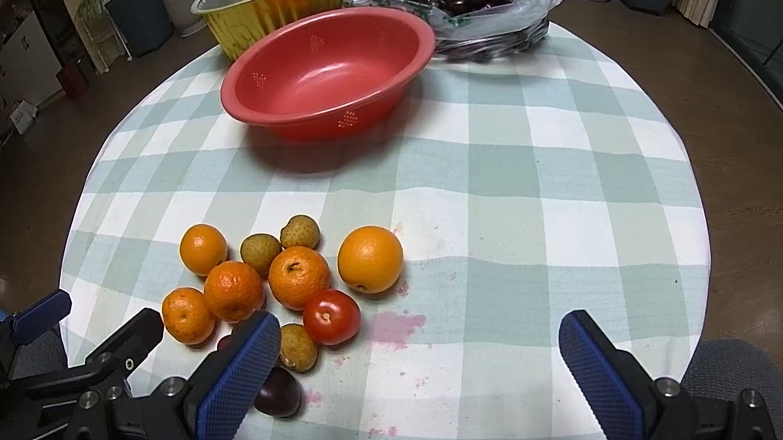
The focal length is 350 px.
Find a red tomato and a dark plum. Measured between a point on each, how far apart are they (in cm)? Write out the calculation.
Red tomato: at (332, 317), depth ≈ 17.0 cm
Dark plum: at (278, 393), depth ≈ 15.5 cm
Difference across the image ≈ 5.0 cm
Depth difference = 17.0 - 15.5 = 1.5 cm
Total distance = √(difference across the image² + depth difference²) = √(5.0² + 1.5²) = 5.2 cm
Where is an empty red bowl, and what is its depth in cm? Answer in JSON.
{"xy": [326, 77], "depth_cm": 34.1}
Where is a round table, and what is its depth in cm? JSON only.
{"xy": [560, 162], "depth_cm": 25.6}
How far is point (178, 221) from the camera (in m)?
0.249
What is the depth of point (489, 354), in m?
0.180
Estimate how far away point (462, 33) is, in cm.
28.9
